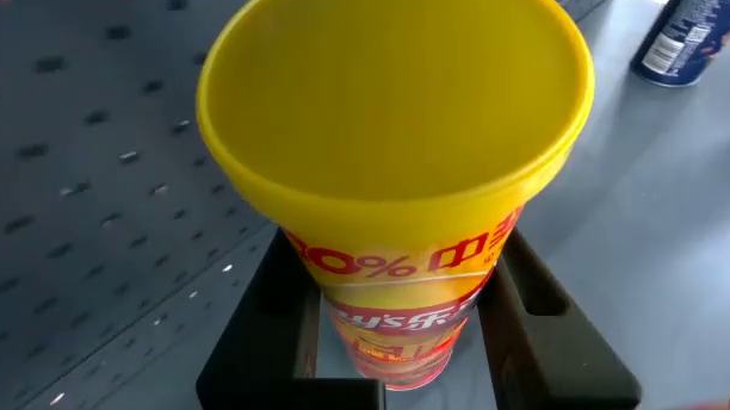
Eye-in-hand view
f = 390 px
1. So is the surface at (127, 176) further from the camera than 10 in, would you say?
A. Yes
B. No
B
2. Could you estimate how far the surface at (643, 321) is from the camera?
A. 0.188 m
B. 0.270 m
B
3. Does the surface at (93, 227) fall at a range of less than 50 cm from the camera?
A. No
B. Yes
B
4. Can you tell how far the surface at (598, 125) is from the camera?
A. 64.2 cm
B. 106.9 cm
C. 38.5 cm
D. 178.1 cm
C
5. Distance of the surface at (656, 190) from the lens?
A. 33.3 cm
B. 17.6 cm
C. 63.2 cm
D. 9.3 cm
A
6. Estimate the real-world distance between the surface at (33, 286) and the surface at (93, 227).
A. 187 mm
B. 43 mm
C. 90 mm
B
